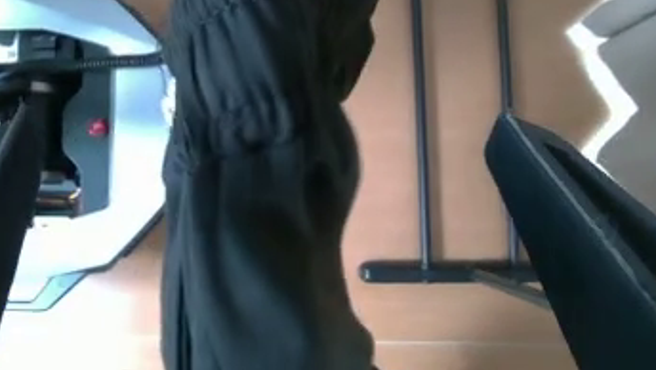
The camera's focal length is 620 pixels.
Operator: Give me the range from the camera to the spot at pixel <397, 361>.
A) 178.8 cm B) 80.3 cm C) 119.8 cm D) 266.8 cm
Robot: C
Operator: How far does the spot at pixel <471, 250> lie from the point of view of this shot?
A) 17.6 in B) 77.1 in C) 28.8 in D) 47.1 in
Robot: D
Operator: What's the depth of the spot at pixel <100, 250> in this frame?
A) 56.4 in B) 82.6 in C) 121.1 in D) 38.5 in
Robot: D
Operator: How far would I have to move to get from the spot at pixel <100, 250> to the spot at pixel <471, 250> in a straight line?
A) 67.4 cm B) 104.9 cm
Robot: A
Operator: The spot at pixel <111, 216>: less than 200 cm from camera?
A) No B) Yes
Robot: B
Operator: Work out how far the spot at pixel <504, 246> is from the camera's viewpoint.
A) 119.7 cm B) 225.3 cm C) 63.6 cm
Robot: A
